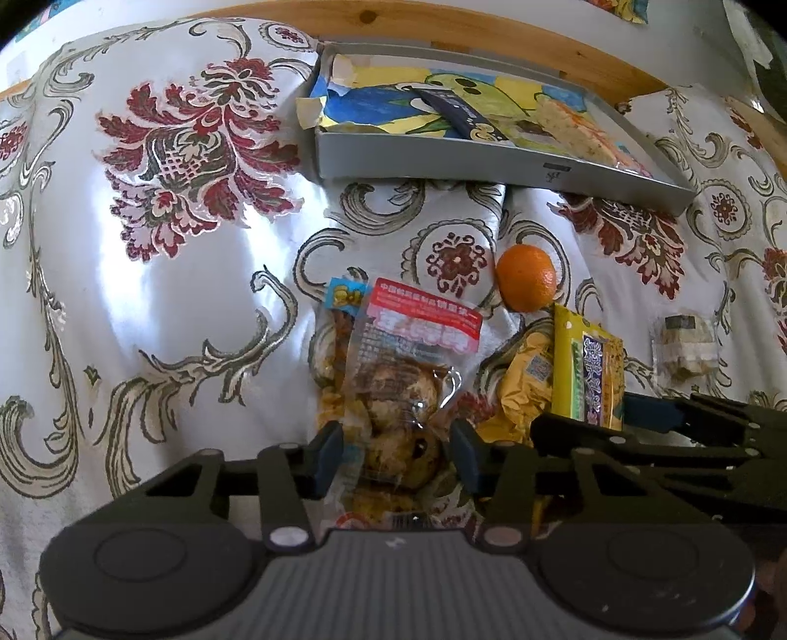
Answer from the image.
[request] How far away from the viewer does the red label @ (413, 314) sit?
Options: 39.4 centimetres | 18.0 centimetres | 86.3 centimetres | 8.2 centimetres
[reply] 18.0 centimetres
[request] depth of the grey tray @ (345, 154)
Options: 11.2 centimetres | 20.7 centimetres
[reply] 20.7 centimetres
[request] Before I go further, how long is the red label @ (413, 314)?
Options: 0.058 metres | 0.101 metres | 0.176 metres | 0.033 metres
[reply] 0.058 metres
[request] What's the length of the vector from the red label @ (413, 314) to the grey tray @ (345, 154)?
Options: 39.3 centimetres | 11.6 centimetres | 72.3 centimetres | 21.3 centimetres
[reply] 11.6 centimetres
